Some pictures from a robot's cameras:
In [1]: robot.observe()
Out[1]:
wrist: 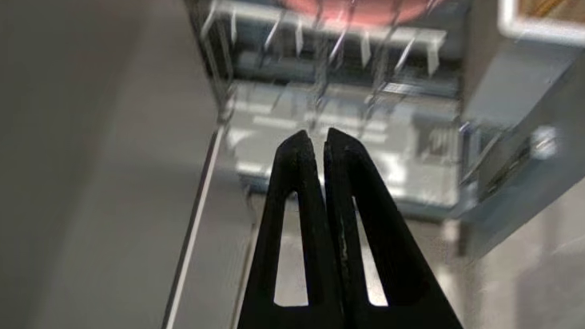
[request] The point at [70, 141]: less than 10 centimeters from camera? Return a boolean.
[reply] False
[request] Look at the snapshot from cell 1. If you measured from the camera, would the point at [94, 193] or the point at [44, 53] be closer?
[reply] point at [44, 53]
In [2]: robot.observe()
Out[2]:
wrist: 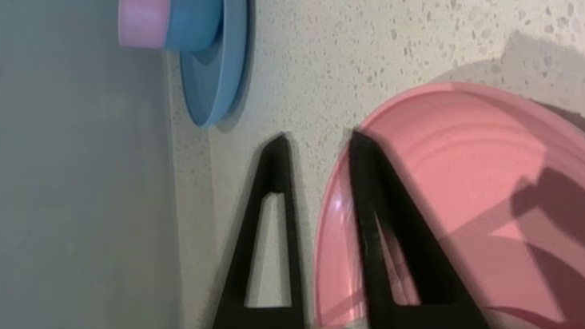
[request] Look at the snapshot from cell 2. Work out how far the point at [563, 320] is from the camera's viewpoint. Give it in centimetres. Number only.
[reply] 16.8
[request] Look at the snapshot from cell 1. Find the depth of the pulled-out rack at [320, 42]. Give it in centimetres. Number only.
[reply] 54.6
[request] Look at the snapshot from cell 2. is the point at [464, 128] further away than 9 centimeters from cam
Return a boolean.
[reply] True
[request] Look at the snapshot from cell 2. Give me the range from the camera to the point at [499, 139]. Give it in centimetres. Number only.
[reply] 18.2
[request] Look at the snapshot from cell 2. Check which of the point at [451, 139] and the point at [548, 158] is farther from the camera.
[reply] point at [451, 139]
